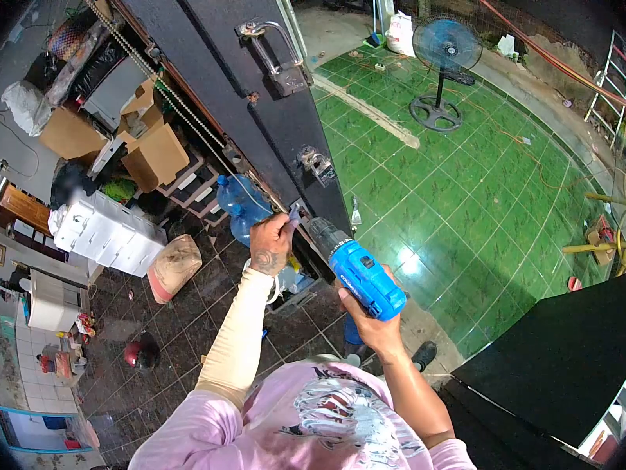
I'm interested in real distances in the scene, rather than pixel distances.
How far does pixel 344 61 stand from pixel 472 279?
8.248 ft

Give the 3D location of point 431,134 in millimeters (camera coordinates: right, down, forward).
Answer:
(939, -797, 1625)

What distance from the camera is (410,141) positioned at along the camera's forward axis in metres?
1.640

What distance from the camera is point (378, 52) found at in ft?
7.133

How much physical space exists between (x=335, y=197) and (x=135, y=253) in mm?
1924

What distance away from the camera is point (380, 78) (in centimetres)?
196.9

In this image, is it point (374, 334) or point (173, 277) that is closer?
point (374, 334)

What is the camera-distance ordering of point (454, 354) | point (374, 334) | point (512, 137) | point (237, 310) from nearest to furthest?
point (374, 334), point (237, 310), point (454, 354), point (512, 137)

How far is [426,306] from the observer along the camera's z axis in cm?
126.0

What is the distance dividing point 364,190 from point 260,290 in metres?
1.364

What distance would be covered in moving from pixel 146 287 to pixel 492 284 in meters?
2.767

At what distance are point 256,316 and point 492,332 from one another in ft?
4.904

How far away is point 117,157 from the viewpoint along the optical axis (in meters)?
1.247

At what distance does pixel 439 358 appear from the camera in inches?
43.93

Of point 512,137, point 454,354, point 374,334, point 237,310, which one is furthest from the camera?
point 512,137

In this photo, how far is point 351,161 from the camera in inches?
66.26

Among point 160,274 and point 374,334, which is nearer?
point 374,334

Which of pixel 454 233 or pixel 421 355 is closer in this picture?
pixel 421 355

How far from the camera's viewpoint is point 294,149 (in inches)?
11.90

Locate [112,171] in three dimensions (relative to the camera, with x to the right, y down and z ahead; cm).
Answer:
(-149.5, -48.1, 128.6)

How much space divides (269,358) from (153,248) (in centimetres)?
132.6

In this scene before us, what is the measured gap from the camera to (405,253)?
1.386 meters

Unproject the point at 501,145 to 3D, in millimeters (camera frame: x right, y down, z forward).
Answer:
(1587, -757, 1464)
